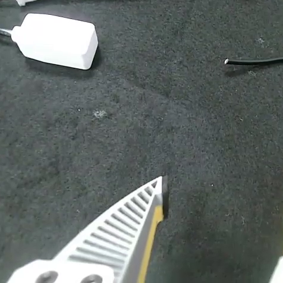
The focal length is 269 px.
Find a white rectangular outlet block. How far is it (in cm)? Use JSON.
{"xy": [55, 41], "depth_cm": 18.4}
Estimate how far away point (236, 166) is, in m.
0.183
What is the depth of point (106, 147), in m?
0.175
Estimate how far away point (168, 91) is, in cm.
20.1
